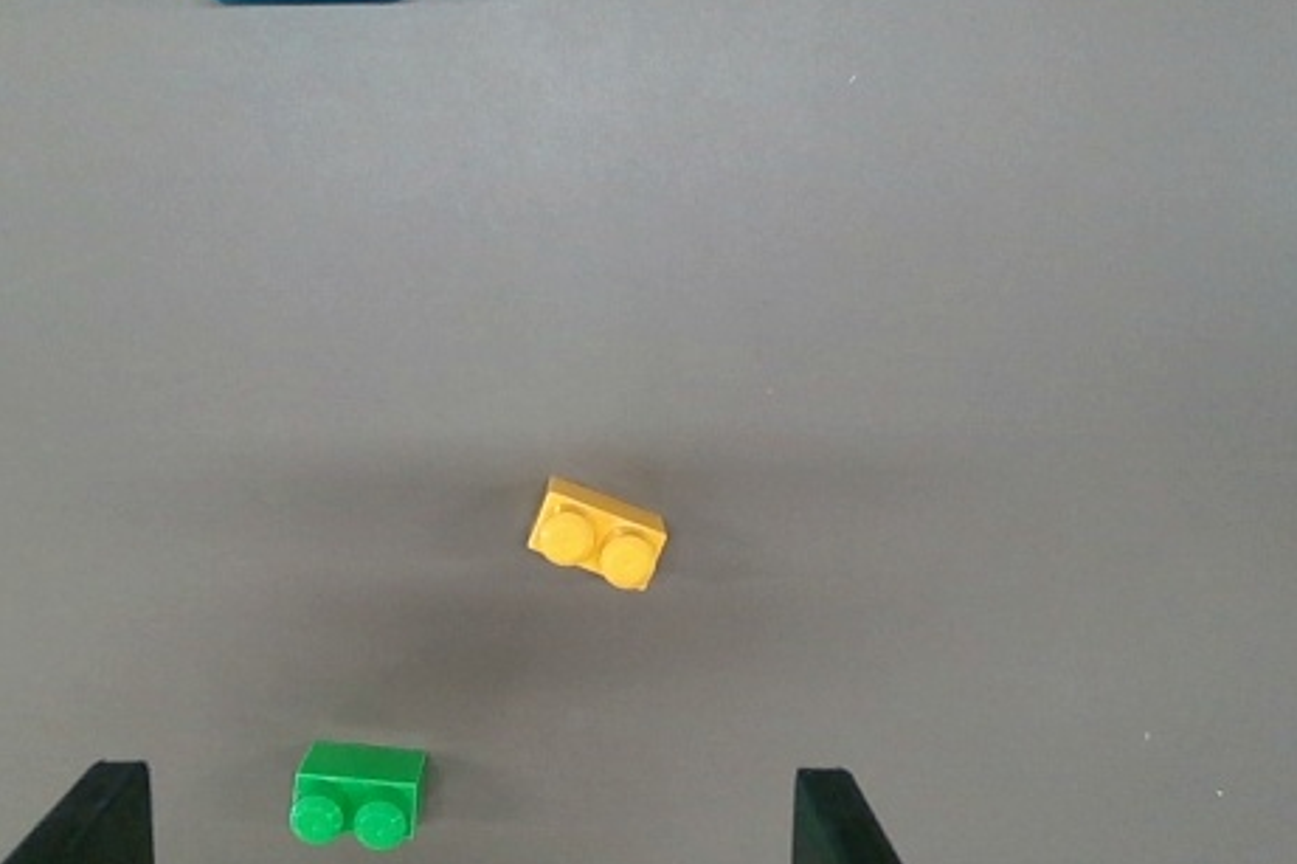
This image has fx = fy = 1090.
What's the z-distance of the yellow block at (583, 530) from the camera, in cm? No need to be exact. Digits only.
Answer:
52
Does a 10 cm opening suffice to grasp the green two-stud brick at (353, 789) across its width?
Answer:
Yes.
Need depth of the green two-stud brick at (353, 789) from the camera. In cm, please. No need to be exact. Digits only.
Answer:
55
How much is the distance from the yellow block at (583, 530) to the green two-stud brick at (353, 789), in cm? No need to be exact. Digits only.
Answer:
18
